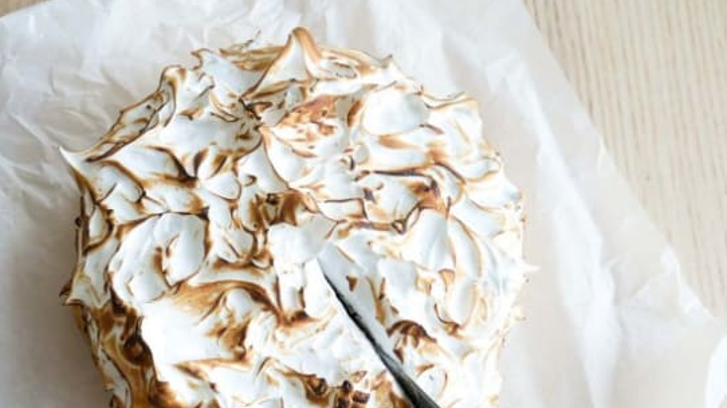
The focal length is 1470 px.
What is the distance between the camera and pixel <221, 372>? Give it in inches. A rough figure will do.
27
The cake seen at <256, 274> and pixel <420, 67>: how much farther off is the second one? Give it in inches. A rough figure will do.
5
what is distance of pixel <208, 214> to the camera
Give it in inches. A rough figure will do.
28
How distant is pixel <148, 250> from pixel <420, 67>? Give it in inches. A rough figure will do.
8
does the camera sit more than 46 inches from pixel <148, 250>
No.
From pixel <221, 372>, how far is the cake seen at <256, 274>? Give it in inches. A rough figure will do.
2
